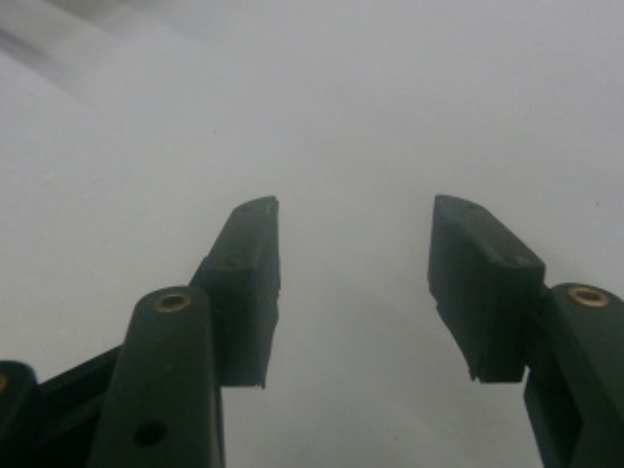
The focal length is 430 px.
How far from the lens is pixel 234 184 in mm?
170

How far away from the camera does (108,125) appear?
190 mm

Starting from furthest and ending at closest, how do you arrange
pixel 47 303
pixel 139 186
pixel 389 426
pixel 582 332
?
pixel 139 186, pixel 47 303, pixel 389 426, pixel 582 332

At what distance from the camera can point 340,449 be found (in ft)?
0.405

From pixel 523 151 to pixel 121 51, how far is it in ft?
0.633

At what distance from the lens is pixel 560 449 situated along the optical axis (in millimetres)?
63

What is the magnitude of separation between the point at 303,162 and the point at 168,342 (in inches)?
4.71

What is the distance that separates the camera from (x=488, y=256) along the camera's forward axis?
7.5 centimetres

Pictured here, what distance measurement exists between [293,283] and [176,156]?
7.6 centimetres

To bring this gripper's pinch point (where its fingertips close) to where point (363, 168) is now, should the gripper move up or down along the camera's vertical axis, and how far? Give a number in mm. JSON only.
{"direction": "up", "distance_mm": 32}

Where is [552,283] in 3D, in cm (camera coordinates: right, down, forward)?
(8.2, 1.7, 14.2)

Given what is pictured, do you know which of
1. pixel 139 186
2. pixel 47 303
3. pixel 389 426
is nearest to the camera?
pixel 389 426

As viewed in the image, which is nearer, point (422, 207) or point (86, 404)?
point (86, 404)

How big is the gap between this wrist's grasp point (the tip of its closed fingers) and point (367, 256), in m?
0.040

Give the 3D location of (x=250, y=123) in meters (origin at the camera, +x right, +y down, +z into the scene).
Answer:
(-0.026, -0.048, 0.183)

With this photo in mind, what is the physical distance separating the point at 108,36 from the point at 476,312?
0.226 metres

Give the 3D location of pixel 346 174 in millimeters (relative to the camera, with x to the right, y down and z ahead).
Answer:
(14, -24, 168)

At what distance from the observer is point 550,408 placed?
0.067m

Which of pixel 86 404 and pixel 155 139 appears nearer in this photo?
pixel 86 404

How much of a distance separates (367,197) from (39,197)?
13.2 centimetres

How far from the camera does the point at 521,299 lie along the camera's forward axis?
7.4 cm

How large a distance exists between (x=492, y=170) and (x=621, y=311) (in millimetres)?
106

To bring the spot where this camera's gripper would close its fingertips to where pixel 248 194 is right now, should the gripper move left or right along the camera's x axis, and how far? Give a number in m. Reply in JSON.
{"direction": "left", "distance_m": 0.037}

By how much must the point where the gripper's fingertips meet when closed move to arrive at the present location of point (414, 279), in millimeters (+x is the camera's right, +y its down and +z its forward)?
(23, 9, 34)

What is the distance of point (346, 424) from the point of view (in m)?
0.127

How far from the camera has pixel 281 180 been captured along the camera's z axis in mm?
169

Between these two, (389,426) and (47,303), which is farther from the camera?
(47,303)
